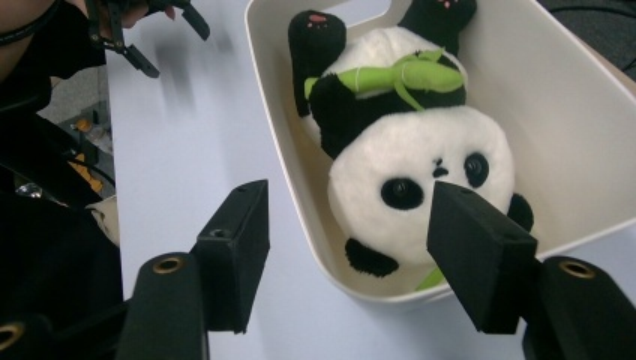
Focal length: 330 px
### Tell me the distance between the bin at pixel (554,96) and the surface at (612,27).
60.4 inches

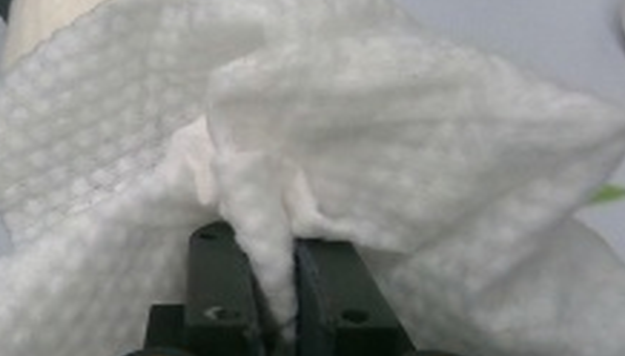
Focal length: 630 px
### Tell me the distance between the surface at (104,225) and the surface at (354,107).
1.7 inches

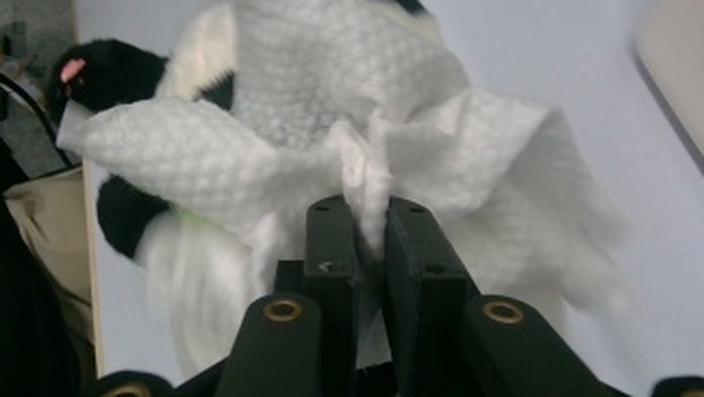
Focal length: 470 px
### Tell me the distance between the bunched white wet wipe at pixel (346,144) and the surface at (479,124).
1.2 inches

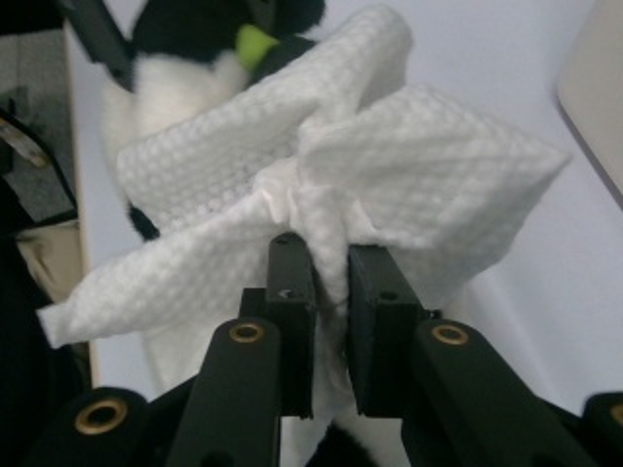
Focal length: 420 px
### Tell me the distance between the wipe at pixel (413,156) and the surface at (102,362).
8.9 inches

